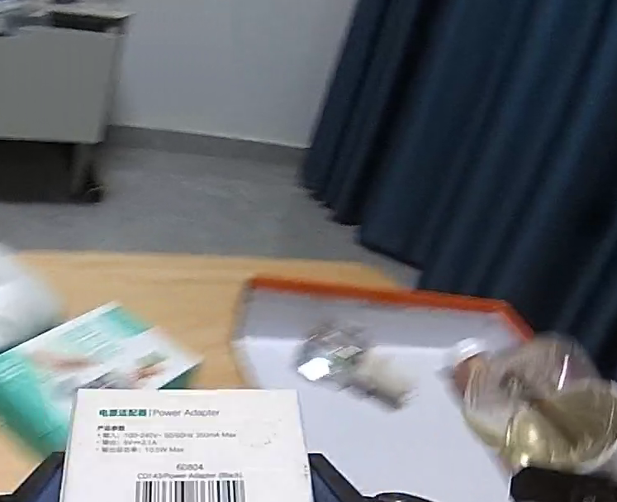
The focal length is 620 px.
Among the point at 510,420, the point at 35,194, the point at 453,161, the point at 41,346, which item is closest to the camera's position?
the point at 510,420

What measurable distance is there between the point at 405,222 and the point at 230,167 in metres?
0.577

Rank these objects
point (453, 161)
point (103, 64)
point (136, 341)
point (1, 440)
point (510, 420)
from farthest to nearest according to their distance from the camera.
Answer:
point (453, 161) > point (103, 64) > point (136, 341) > point (1, 440) > point (510, 420)

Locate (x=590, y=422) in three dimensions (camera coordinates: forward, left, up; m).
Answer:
(0.187, -0.097, -0.053)

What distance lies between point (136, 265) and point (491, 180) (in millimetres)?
1095

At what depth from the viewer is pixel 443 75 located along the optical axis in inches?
57.99

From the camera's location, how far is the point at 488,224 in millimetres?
1407

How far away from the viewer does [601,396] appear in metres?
0.188

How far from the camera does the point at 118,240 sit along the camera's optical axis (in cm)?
127.2

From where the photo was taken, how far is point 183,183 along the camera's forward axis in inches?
64.76

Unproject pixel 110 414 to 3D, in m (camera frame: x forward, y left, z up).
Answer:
(0.137, 0.047, -0.039)

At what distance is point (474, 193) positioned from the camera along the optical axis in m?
1.402

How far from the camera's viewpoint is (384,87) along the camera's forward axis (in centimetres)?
161.2

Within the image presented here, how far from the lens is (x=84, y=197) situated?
4.550 feet

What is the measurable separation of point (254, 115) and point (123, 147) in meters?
0.420

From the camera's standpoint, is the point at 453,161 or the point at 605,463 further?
the point at 453,161

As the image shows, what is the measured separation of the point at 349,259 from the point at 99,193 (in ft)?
2.104

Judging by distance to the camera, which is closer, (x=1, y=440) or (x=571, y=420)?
(x=571, y=420)

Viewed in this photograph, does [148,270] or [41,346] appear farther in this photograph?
[148,270]

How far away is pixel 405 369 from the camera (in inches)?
17.55

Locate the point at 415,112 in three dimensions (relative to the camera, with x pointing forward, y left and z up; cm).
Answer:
(153.3, -27.8, 35.3)

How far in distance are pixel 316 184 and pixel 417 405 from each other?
58.20 inches

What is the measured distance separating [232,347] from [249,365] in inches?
0.81
